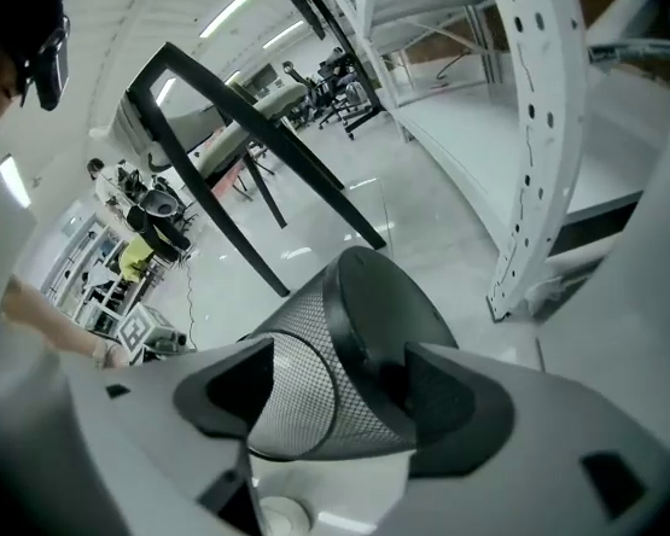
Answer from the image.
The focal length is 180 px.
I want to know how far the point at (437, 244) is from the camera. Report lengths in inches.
approx. 16.6 inches
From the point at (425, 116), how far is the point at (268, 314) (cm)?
approx. 90.0 centimetres
